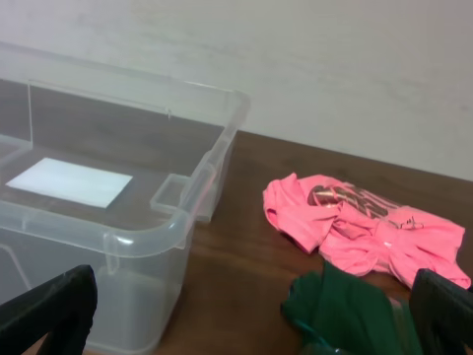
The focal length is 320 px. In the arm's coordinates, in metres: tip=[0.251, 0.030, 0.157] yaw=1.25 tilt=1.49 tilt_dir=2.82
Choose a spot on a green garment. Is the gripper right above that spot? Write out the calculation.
Green garment: pixel (354, 306)
Where the gripper would land: below the image
Gap right in the image ≈ 0.090 m
Gap up in the image ≈ 0.097 m
Image right, in the arm's axes = (cos(yaw), sin(yaw)) = (cos(1.25), sin(1.25)) = (0.315, 0.949)
Image up, in the arm's axes = (-sin(yaw), cos(yaw)) = (-0.949, 0.315)
Move = gap right × image right + gap up × image up = 0.090 × (0.315, 0.949) + 0.097 × (-0.949, 0.315) = (-0.064, 0.116) m
New position = tip + move = (0.251, 0.030) + (-0.064, 0.116) = (0.187, 0.146) m
Distance to move = √((-0.064)² + 0.116²) = 0.132 m
Lined up (within 0.02 m)? 0.132 ≥ 0.02, so no
